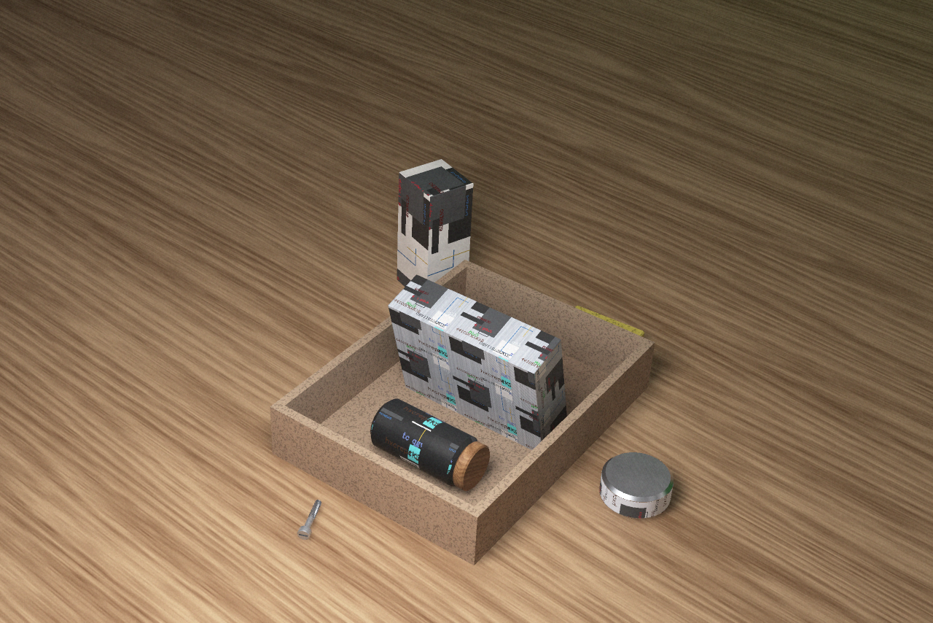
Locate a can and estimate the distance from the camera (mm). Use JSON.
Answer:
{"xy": [635, 485], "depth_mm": 1592}

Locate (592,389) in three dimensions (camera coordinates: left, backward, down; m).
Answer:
(-0.165, -1.782, 0.102)

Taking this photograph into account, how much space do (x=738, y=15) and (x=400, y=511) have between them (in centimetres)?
160.7

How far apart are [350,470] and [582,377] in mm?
376

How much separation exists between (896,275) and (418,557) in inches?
36.30

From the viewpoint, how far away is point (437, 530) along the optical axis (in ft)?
5.034

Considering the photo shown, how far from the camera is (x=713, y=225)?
2.128 m

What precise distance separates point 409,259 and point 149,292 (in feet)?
1.210

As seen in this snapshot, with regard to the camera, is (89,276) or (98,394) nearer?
(98,394)

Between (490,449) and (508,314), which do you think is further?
(508,314)

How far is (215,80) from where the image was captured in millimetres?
2443

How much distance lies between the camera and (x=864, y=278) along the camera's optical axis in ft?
6.649

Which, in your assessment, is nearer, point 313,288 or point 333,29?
point 313,288

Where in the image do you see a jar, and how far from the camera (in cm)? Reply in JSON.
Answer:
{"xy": [429, 444], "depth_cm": 159.7}

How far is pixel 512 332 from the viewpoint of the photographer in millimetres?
1601

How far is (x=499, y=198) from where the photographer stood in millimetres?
2161

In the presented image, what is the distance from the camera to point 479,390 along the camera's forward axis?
1.657 meters

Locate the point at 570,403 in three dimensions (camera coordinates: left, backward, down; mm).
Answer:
(-134, -1757, 118)

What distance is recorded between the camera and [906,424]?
1.758m
